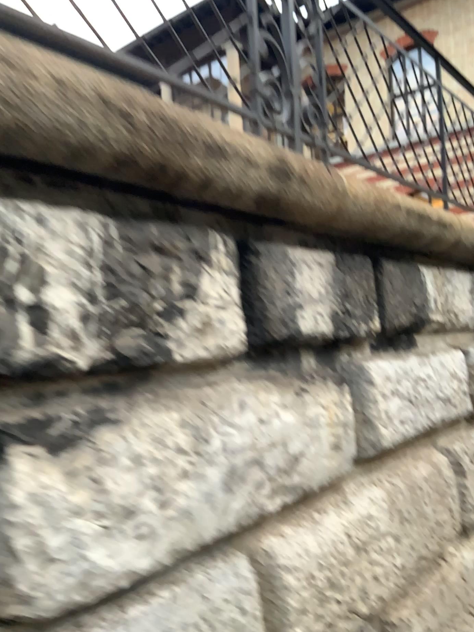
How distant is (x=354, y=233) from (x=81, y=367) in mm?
1327

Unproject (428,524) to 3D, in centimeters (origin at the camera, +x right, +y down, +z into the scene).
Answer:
(77, 84, 224)

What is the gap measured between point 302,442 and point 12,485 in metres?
0.93

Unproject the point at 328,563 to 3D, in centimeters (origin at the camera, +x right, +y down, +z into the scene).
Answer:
(27, 71, 161)

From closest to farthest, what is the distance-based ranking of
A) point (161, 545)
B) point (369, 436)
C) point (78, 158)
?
point (78, 158) → point (161, 545) → point (369, 436)

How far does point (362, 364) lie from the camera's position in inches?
80.6

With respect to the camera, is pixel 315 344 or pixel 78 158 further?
pixel 315 344

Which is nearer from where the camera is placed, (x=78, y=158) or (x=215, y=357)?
(x=78, y=158)

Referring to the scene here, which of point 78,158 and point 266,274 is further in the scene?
point 266,274

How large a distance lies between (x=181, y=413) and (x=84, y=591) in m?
0.41

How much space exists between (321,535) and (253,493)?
0.29 metres

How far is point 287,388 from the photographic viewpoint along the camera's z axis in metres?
1.66

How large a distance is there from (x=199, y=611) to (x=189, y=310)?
0.67m

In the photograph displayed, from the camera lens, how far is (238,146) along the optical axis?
4.41ft

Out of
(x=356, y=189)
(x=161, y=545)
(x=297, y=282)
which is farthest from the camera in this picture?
(x=356, y=189)

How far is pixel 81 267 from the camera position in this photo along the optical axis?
1117mm

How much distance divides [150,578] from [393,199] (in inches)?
60.3

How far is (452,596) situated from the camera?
7.60ft

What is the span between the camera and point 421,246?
7.71 feet

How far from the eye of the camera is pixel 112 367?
1202 millimetres

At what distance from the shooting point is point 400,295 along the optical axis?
7.79ft

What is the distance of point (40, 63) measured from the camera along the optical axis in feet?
3.04

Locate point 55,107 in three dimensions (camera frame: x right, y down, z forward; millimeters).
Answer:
(-318, -366, 965)
